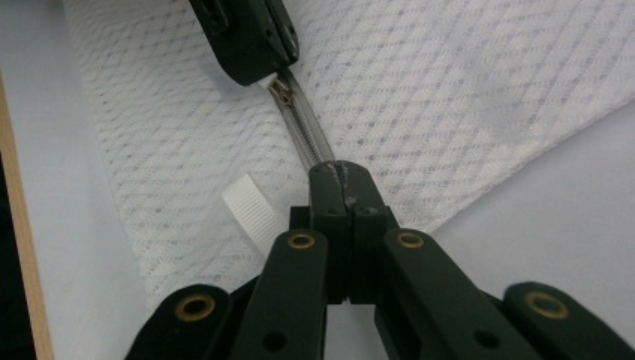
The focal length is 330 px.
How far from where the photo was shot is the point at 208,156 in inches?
5.16

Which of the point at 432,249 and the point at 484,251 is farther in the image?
the point at 484,251

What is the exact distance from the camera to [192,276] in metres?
0.105

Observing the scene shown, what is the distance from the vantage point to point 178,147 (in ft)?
0.446

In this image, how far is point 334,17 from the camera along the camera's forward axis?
0.148 meters

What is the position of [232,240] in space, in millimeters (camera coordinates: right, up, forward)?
(-29, -21, 111)

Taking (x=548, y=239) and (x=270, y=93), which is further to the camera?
(x=270, y=93)

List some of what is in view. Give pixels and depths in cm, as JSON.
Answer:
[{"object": "zipper", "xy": [304, 135], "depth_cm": 12.5}, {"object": "bag", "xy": [451, 90], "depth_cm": 12.4}]

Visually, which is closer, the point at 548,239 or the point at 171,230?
the point at 548,239

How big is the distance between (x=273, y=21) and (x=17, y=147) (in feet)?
0.453

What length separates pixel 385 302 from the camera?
7.0cm

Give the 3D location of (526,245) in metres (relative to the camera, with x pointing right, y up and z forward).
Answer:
(0.064, -0.020, 0.098)

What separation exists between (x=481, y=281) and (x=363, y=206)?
0.161ft

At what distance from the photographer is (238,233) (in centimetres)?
11.3

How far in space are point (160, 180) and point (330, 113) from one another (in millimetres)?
73

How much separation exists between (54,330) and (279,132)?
0.349ft

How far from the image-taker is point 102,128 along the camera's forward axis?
14.8cm

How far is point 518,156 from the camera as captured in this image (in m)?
0.108
